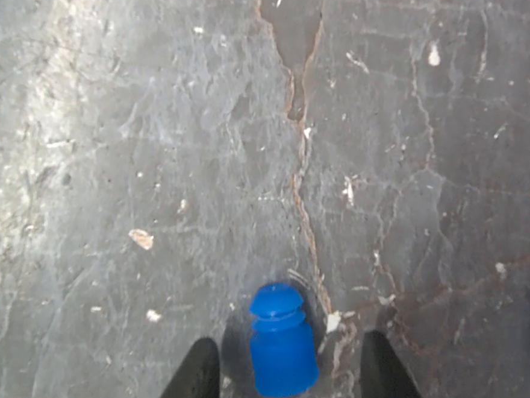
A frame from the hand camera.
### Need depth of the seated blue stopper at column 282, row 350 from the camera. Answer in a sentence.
The distance from the camera to the seated blue stopper at column 282, row 350 is 3.8 in.

